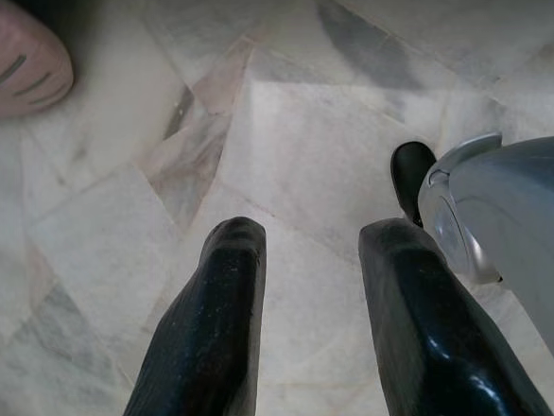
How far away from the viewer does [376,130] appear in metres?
0.596

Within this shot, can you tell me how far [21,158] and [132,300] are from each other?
358mm

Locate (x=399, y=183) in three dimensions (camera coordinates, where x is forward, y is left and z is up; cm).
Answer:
(56.6, -18.3, 3.6)

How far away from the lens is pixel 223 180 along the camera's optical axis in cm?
65.6

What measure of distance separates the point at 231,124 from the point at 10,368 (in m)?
0.704

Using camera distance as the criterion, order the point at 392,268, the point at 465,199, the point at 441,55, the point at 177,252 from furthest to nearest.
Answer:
the point at 177,252 > the point at 441,55 > the point at 465,199 > the point at 392,268

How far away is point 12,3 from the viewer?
526mm

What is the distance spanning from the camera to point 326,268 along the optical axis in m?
0.633

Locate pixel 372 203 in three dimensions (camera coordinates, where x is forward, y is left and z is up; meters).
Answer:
(0.606, -0.151, 0.007)

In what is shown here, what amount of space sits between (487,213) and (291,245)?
1.503 feet

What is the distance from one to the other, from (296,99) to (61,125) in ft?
1.473

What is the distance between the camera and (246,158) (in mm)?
644

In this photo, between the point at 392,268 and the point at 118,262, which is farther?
the point at 118,262

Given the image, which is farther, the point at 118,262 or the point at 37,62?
the point at 118,262

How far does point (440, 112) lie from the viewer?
0.576 meters

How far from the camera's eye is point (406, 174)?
0.558 metres

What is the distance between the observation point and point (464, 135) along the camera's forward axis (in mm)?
572

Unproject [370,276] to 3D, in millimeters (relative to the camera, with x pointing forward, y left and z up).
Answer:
(92, -23, -17)

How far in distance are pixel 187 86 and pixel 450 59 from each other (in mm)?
424

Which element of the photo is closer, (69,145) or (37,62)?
(37,62)

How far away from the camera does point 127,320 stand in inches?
28.16

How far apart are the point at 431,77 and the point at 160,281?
56.9 cm

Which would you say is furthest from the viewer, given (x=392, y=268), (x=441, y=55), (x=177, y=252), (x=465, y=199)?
(x=177, y=252)
